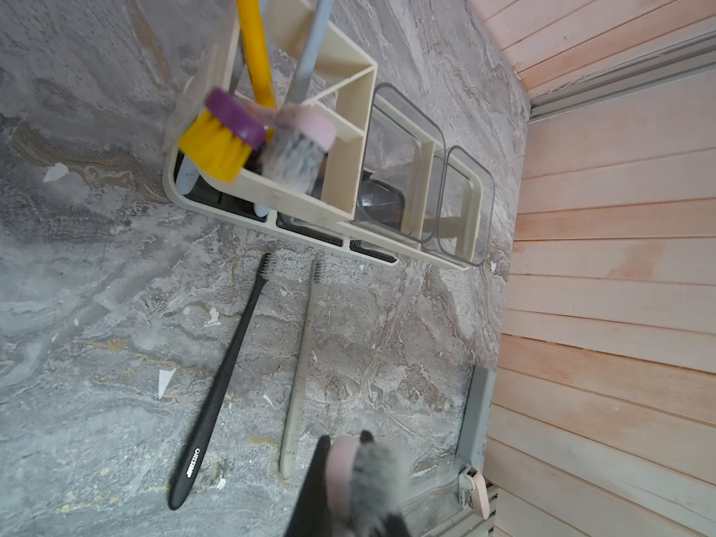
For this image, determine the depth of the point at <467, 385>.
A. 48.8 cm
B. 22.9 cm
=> A
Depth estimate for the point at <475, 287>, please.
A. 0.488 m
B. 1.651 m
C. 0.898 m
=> A
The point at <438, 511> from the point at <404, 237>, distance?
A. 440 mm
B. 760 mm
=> A
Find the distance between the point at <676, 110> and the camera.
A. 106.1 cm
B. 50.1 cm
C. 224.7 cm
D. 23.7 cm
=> B
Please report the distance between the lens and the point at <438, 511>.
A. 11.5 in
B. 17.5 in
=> B
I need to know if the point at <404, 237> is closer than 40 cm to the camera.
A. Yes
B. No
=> A
